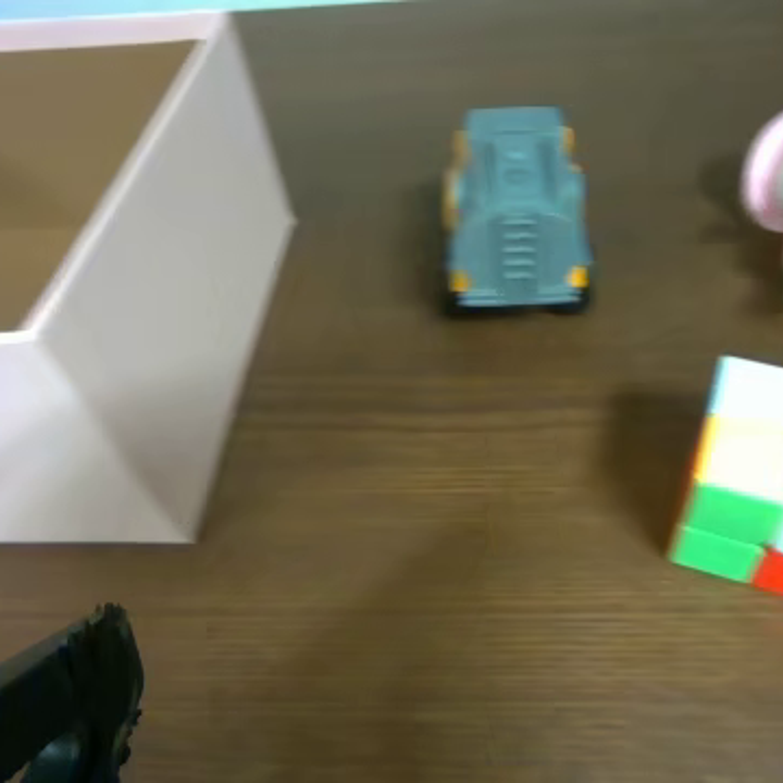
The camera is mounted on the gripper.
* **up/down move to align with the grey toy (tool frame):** 1.3 inches up
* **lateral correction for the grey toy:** Right
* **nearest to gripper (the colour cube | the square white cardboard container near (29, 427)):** The colour cube
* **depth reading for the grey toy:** 10.2 inches
